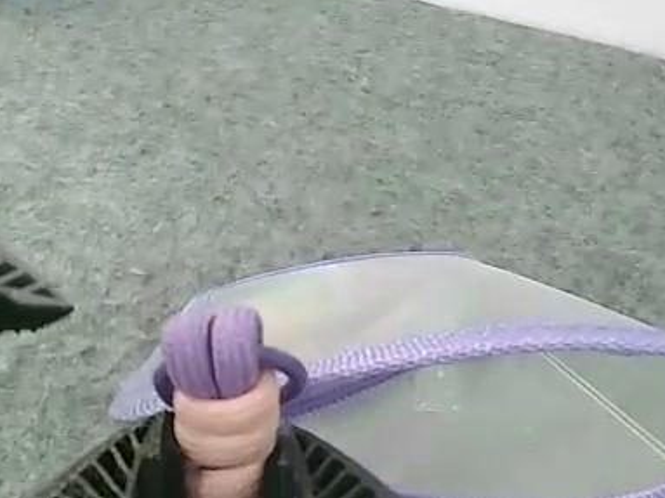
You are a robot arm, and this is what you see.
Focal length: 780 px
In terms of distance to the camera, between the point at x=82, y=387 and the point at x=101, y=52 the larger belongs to the point at x=101, y=52.
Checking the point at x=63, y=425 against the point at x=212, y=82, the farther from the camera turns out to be the point at x=212, y=82.
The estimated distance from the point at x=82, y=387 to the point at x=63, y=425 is 0.02 m.
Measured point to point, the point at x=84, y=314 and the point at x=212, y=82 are 0.18 m apart.
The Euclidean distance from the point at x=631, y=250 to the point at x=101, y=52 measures 0.32 m.
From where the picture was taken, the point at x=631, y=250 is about 0.37 m away.
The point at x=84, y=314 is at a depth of 0.34 m.
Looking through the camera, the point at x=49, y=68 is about 0.47 m away.
